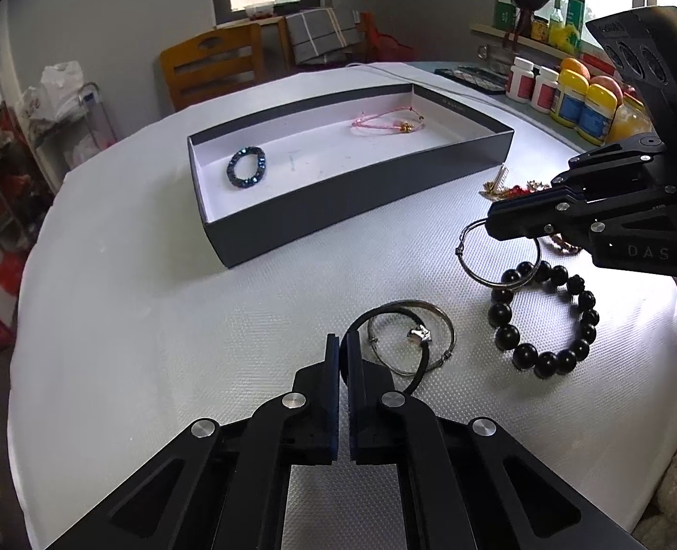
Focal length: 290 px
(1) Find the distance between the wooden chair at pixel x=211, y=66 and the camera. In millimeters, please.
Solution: 861 millimeters.
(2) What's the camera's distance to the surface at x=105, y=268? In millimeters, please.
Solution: 199 millimeters.
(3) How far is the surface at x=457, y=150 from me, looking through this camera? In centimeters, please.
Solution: 21.3 centimeters.
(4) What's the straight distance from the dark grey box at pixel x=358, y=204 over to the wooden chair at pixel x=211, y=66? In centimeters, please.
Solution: 113.4 centimeters.
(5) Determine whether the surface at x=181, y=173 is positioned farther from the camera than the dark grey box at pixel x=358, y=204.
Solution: Yes.
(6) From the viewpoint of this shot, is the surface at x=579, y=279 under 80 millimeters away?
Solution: No.
